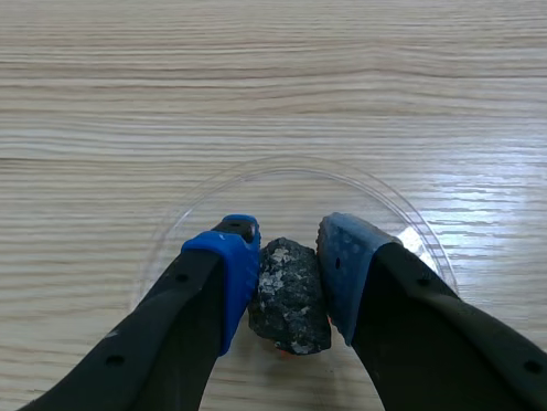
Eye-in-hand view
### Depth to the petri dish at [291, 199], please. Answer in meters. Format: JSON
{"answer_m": 0.143}

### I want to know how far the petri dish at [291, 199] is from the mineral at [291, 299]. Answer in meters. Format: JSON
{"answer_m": 0.033}

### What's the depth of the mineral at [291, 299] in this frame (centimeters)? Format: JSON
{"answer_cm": 13.1}

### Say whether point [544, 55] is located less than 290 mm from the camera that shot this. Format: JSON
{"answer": true}

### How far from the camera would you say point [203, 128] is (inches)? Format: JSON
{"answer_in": 6.1}

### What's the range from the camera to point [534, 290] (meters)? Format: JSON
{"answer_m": 0.128}

